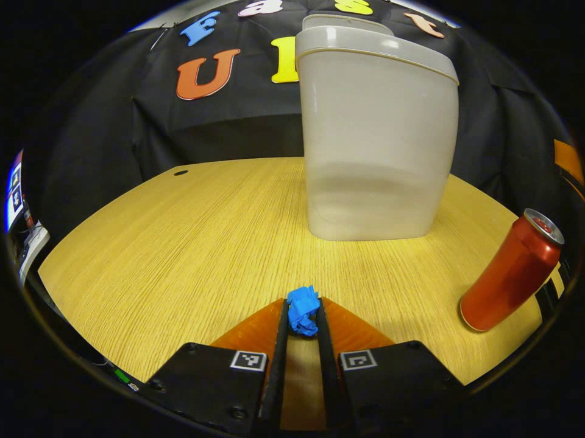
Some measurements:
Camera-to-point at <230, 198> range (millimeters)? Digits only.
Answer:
340
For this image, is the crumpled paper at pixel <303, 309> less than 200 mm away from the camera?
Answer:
yes
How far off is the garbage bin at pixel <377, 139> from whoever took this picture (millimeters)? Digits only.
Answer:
145
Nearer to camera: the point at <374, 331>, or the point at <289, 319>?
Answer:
point at <374, 331>
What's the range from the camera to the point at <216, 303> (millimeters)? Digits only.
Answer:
143
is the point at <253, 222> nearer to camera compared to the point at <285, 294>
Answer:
no
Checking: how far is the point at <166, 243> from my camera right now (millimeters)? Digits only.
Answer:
218
